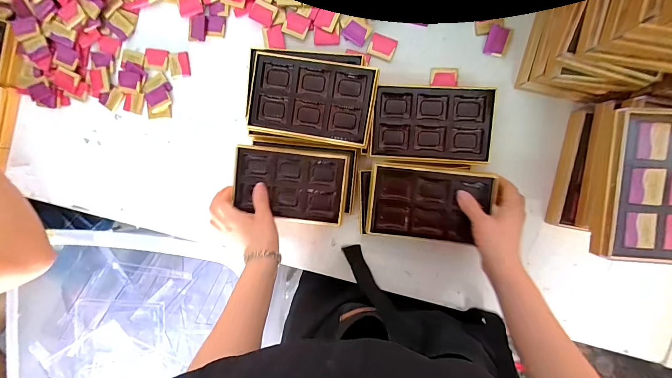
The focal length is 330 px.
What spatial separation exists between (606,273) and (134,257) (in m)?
0.872

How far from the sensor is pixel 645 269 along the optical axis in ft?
1.631

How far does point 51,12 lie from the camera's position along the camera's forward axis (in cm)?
54.2

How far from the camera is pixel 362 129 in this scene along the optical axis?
1.433ft

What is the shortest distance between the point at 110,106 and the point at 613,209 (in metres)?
0.742

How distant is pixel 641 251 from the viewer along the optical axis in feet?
1.201

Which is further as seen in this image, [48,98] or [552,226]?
[48,98]

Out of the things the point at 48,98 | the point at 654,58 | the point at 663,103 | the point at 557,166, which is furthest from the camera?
the point at 48,98

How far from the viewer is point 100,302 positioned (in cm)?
66.9

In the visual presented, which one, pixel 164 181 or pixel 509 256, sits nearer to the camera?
pixel 509 256

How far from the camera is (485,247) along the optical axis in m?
0.401

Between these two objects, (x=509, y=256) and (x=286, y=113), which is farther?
(x=286, y=113)

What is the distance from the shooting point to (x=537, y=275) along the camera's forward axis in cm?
51.4

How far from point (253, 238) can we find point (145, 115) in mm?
310

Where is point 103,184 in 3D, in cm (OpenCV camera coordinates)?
(-41.5, -0.9, 59.1)

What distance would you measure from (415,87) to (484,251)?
0.766ft

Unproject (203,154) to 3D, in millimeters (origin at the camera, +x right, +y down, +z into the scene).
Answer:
(-229, -60, 572)

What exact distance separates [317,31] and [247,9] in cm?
11.9

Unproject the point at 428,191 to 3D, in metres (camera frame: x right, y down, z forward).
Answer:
(0.129, 0.004, 0.464)

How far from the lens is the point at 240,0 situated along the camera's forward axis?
0.519 m

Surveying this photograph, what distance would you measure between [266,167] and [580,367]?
429mm

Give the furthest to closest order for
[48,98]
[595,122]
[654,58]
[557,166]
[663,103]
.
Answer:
[48,98], [557,166], [595,122], [663,103], [654,58]

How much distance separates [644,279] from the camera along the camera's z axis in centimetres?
50.0
